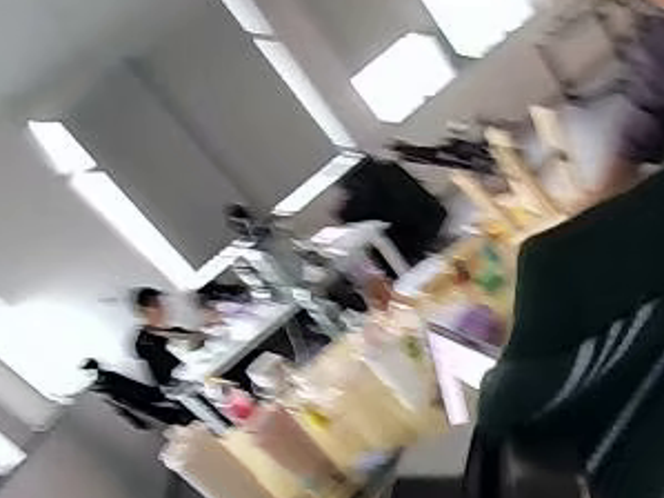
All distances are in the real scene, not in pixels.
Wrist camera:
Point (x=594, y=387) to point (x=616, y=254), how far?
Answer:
1.9 cm
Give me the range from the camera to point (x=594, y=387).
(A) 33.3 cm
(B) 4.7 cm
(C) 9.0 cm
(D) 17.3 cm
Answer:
C
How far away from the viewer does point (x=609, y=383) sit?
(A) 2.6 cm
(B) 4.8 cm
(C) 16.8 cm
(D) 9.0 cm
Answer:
D
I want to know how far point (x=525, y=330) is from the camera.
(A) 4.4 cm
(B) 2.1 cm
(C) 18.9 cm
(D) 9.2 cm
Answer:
D
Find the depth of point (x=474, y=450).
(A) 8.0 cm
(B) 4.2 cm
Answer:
A
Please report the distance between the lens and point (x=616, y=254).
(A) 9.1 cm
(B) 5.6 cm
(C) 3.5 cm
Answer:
A
